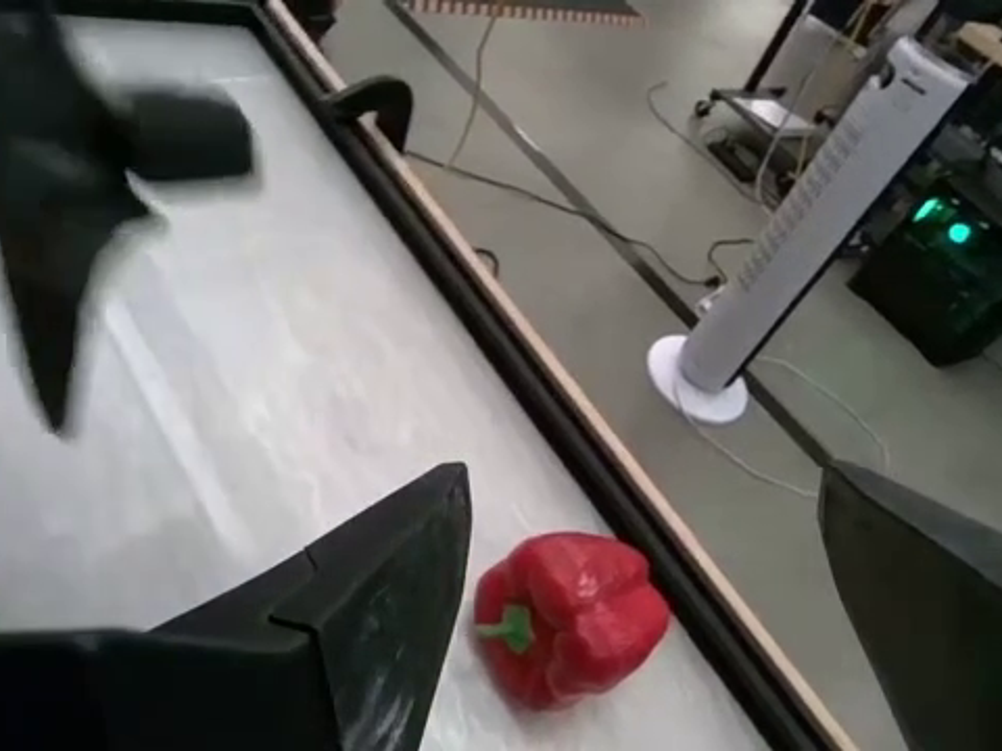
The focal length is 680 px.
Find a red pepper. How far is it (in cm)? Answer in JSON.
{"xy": [570, 612], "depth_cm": 27.6}
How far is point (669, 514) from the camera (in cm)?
39.6
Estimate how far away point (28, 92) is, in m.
0.15
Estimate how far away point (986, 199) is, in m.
2.41
